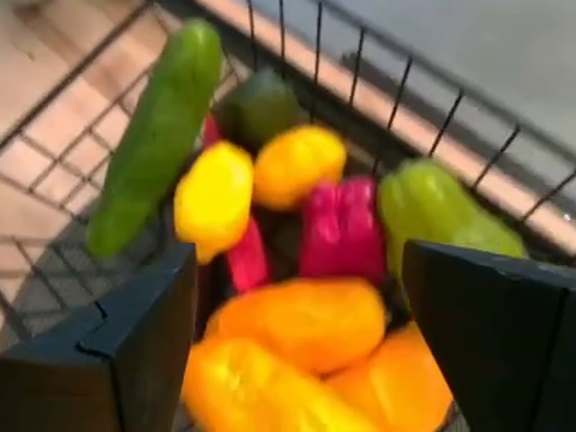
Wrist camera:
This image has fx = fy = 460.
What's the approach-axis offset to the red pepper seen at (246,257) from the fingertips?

16.6 centimetres

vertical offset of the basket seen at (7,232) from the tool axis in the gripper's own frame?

down: 11.5 centimetres

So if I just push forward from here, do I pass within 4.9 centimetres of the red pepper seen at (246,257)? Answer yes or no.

no

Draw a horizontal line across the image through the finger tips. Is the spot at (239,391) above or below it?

below

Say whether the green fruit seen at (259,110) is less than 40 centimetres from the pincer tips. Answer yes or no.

yes

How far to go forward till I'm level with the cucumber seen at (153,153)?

17.2 centimetres

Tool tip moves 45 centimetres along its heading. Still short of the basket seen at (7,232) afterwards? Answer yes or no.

no

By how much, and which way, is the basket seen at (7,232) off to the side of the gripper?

left: 21.9 centimetres

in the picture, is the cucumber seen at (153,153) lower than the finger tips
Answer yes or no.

no

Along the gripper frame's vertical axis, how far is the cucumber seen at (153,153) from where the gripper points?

down: 2.6 centimetres

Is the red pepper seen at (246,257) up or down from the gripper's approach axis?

down

